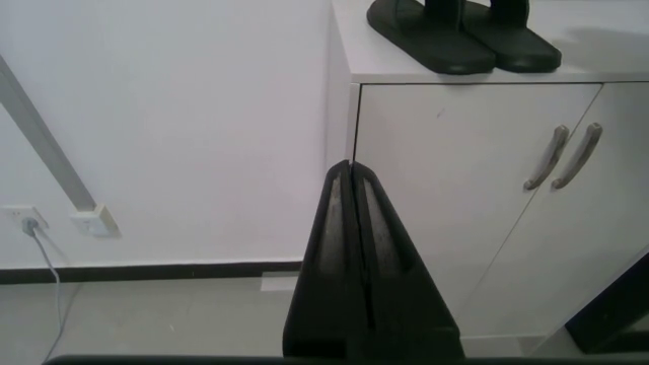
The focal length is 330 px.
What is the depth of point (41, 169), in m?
0.60
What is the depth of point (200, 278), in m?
0.83
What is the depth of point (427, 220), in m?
0.39
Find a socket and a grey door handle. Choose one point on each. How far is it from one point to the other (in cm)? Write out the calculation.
Socket: at (18, 212), depth ~ 66.7 cm
Grey door handle: at (560, 137), depth ~ 31.5 cm
Offset in the image plane ~ 85.8 cm
Depth offset = 66.7 - 31.5 = 35.2 cm
Straight-line distance = sqrt(offset in the image plane**2 + depth offset**2) = sqrt(85.8**2 + 35.2**2) = 92.7 cm
